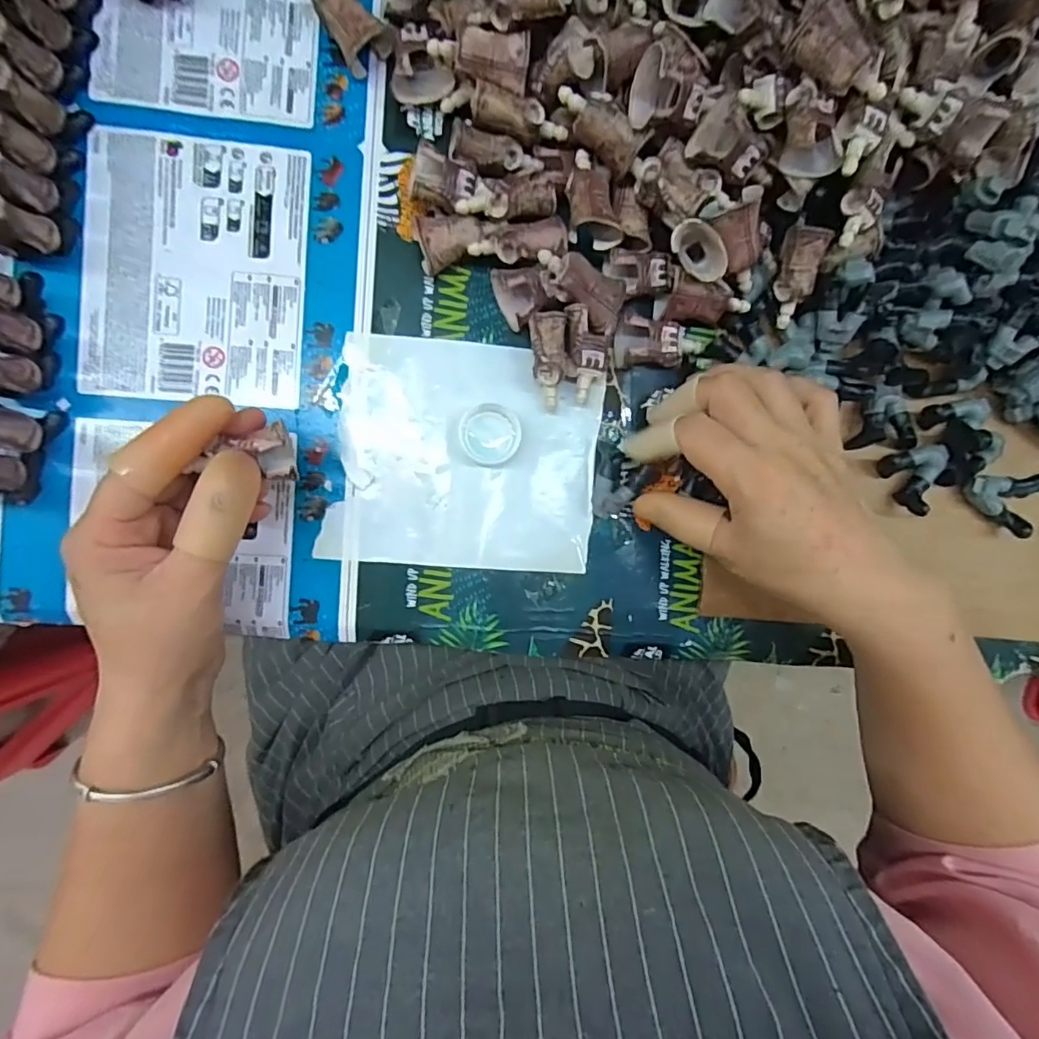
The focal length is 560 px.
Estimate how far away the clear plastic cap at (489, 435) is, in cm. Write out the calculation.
Endpoints: (457, 434), (522, 434)
True span ~ 3.5 cm
Apparent span = 522 - 457 = 65 px
Distance = focal length * true span / apparent span = 560 * 3.5 / 65 = 30.2 cm
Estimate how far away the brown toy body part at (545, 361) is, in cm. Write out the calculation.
Endpoints: (548, 311), (549, 410)
True span ~ 5.3 cm
Apparent span = sqrt((549 - 548)**2 + (410 - 311)**2) = 99 px
Distance = focal length * true span / apparent span = 560 * 5.3 / 99 = 30.0 cm
